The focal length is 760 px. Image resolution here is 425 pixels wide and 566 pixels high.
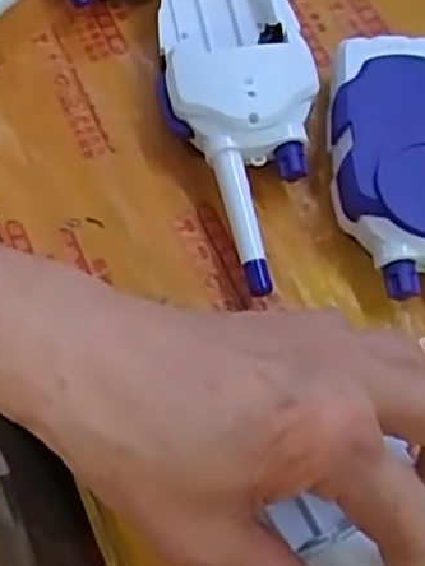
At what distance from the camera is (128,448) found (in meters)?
0.204

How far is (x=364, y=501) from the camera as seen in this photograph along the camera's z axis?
8.31 inches

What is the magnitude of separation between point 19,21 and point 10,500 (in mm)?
225

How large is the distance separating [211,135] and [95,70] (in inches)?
3.13

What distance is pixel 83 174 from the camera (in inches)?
13.32

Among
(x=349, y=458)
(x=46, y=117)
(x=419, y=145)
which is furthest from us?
(x=46, y=117)

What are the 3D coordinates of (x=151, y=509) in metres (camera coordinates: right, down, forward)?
(-0.017, 0.060, 0.210)

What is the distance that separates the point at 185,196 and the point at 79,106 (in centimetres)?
6.8

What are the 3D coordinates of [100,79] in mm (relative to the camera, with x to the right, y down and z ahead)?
(-54, -97, 357)

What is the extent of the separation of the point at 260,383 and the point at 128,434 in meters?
0.038

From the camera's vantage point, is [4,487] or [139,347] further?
[4,487]

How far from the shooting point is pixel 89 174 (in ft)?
1.110

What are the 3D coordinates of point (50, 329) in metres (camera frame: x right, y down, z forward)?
(-0.045, 0.013, 0.211)

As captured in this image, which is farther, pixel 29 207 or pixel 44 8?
pixel 44 8

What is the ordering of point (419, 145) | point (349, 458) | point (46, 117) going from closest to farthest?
point (349, 458) < point (419, 145) < point (46, 117)

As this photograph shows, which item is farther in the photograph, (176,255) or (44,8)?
(44,8)

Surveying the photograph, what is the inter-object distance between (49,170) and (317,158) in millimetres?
121

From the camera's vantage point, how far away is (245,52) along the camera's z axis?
1.065 ft

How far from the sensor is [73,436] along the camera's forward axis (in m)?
0.209

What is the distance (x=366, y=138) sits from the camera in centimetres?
31.1

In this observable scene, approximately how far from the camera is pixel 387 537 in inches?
8.63

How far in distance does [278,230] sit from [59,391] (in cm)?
15.2

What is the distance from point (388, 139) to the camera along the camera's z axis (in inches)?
12.27
